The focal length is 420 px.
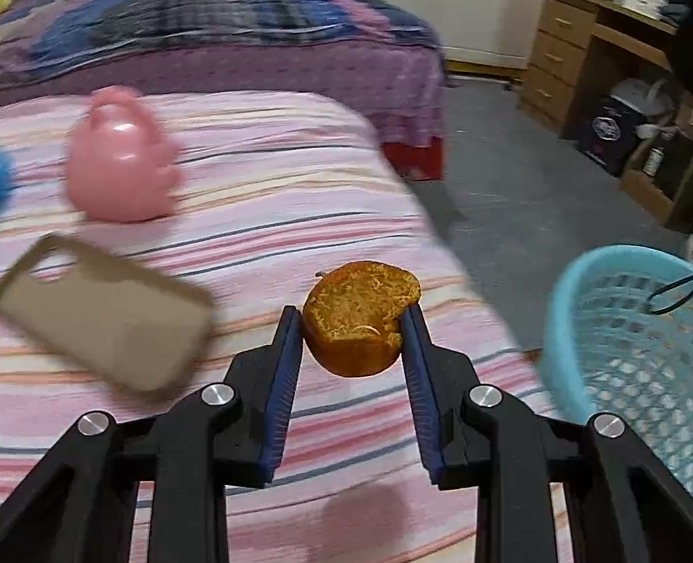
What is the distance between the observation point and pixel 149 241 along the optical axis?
0.25 m

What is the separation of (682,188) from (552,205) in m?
0.57

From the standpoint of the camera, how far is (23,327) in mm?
187

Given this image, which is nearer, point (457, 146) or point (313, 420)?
point (313, 420)

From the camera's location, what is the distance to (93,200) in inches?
9.14

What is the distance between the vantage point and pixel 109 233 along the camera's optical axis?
0.25m

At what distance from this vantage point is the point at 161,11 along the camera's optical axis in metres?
0.74

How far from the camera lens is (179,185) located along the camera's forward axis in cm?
29.4

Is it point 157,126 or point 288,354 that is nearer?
point 288,354

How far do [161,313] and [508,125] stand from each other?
1.94 m

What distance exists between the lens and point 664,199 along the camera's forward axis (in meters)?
1.26

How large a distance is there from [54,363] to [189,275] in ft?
0.32

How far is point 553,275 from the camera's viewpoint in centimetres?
103.3

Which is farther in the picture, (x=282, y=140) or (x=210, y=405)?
(x=282, y=140)

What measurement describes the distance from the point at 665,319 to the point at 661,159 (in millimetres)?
1476

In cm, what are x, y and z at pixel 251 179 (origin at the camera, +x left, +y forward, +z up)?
(7.2, 30.4, 7.6)

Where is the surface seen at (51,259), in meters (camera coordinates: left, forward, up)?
(0.197, 0.227, 0.006)

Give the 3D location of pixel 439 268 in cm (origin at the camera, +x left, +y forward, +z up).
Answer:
(-6.0, 26.3, 0.7)

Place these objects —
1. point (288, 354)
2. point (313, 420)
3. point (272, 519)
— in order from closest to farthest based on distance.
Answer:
point (288, 354), point (272, 519), point (313, 420)

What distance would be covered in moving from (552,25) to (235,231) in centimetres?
208.4

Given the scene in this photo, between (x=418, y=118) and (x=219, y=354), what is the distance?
0.85m

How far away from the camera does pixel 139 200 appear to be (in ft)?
0.80

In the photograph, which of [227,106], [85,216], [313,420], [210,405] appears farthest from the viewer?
[227,106]
